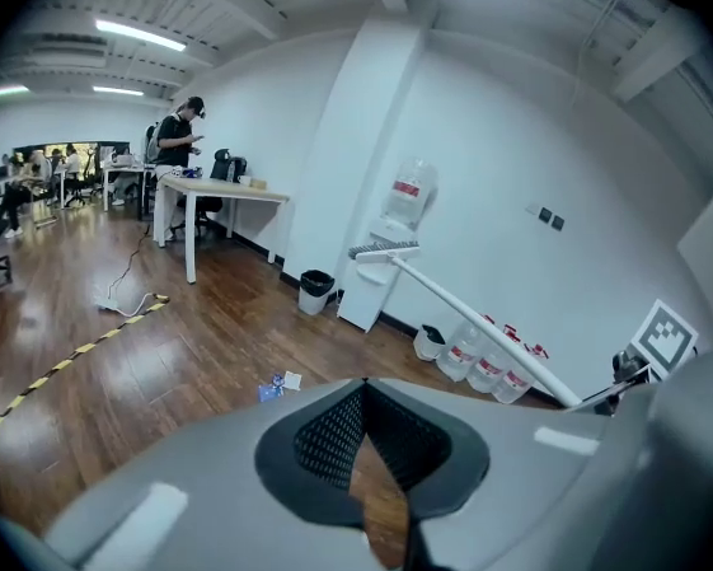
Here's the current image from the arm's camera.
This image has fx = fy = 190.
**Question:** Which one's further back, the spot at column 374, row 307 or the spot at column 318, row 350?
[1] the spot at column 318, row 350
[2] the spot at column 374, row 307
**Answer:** [2]

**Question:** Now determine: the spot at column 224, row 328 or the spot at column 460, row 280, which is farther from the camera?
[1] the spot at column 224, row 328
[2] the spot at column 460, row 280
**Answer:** [2]

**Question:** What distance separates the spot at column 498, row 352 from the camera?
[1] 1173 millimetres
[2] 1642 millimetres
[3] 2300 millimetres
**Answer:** [1]

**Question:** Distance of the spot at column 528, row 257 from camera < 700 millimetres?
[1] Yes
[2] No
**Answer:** [2]

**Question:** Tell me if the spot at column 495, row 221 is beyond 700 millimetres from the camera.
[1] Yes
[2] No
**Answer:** [1]

